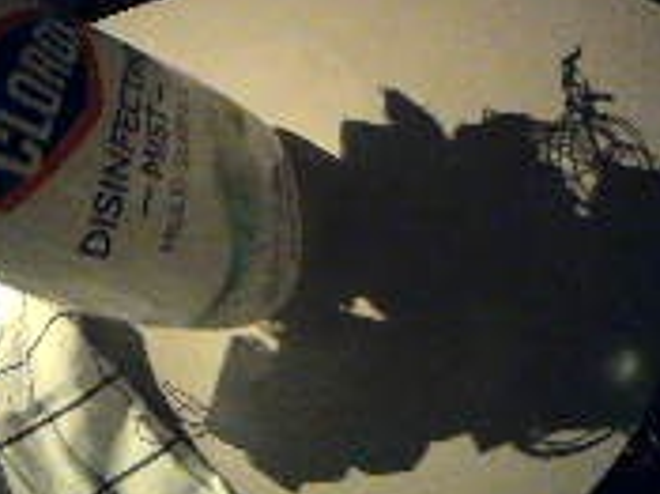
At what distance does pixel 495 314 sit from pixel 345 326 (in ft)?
0.206

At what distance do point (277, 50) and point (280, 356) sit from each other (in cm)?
17.3

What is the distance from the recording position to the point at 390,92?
0.123 meters

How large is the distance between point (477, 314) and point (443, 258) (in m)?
0.027

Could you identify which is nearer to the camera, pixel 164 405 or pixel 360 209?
pixel 360 209

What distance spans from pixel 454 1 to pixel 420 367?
0.179 m

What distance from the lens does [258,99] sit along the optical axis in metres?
0.147

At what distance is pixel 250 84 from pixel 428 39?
10.7 centimetres

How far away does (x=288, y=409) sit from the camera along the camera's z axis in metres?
0.137

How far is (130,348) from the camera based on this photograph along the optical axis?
0.172 meters

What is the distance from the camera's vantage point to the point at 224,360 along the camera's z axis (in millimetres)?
148

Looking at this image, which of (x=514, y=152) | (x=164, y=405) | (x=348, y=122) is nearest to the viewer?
(x=514, y=152)

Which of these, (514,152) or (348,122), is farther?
(348,122)

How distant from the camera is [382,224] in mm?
126

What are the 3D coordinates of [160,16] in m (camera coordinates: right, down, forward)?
(-0.170, -0.224, 0.188)

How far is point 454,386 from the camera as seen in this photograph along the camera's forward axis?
0.115m

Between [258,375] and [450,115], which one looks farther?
[258,375]

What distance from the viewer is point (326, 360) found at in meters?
0.132

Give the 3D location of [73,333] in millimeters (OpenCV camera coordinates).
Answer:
(-149, 66, 132)

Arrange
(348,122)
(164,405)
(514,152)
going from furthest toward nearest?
1. (164,405)
2. (348,122)
3. (514,152)

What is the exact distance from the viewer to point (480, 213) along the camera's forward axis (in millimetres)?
113

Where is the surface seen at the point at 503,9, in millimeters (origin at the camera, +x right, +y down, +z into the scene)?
(99, -113, 102)

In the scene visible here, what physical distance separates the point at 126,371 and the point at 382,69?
0.239 meters
